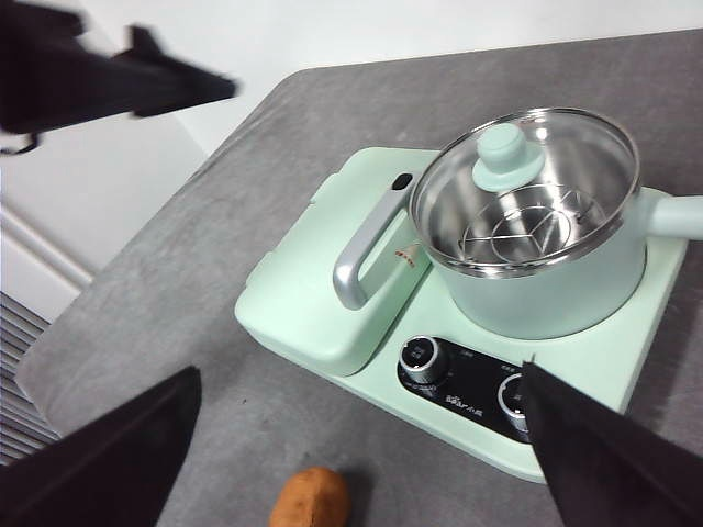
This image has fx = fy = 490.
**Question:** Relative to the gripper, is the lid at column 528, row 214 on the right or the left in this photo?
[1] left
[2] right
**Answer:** 2

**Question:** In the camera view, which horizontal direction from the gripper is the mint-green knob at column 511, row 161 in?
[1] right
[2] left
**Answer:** 1

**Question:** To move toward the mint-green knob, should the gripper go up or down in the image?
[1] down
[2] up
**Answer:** 2

